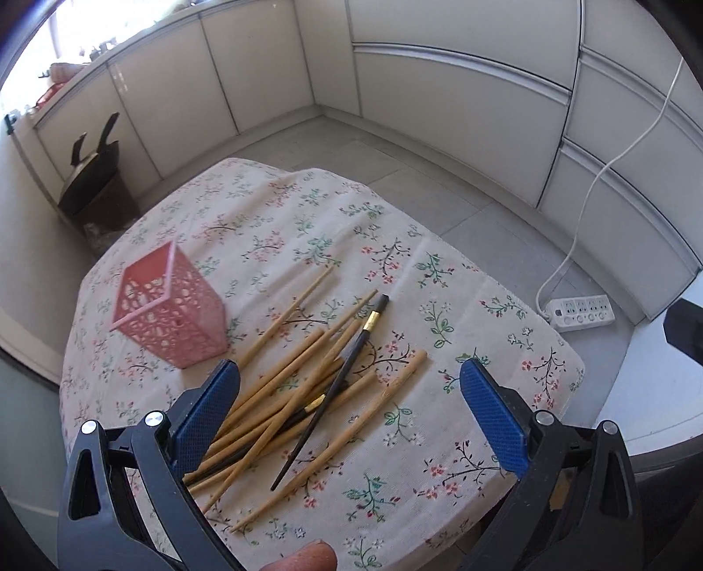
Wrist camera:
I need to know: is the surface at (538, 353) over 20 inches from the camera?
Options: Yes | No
No

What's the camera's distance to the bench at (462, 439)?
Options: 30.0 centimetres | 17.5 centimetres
17.5 centimetres

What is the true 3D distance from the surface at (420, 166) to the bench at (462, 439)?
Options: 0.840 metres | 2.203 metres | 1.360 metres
0.840 metres

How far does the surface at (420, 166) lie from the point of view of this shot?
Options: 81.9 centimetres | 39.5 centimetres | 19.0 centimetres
81.9 centimetres

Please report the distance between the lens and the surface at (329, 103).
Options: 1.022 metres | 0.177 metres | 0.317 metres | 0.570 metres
1.022 metres

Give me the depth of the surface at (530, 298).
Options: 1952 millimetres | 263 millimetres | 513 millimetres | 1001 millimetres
513 millimetres

